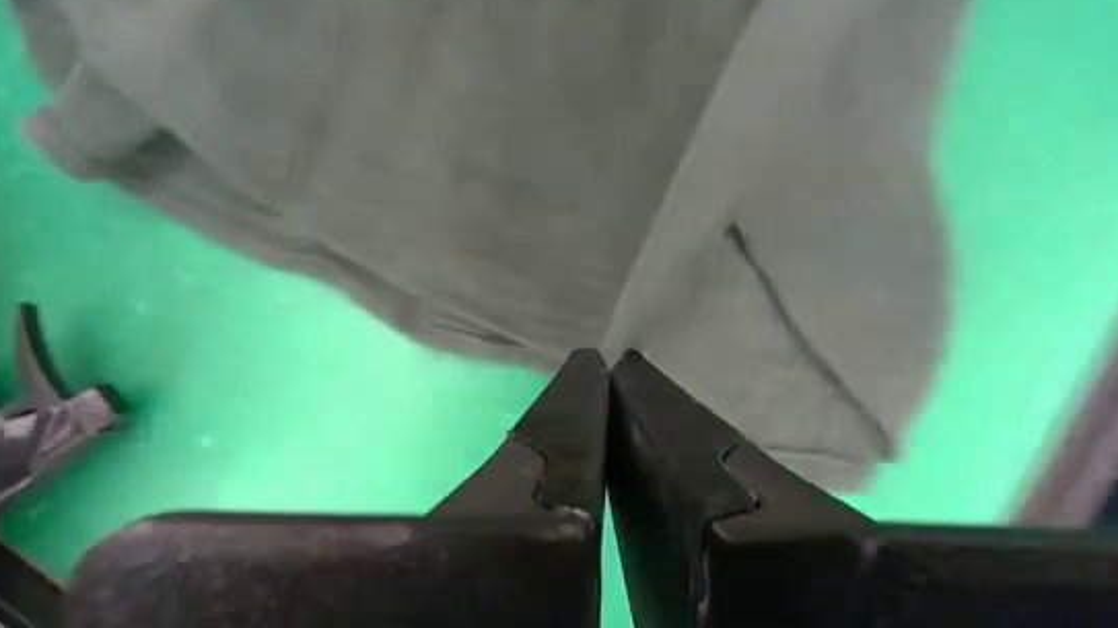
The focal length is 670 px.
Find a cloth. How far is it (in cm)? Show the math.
Position in the image: (394, 75)
Endpoints: (48, 153), (923, 153)
Span in pixels = 923 − 48 = 875 px
True span ≈ 31.6 cm
Depth = focal length × true span ÷ span in pixels = 670 × 31.6 ÷ 875 = 24.2 cm
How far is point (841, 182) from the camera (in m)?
0.232
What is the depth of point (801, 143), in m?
0.232
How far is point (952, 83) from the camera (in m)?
0.238
